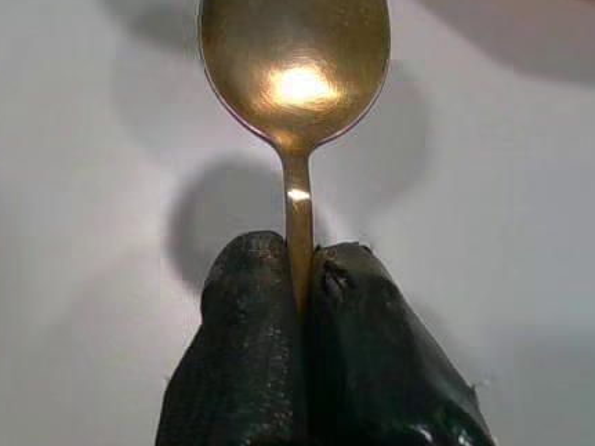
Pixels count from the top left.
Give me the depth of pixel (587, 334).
about 16 cm
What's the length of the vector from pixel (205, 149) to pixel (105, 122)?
about 3 cm
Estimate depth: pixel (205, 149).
about 17 cm
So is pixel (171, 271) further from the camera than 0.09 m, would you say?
yep
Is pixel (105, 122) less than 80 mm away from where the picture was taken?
nope
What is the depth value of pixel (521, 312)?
about 16 cm
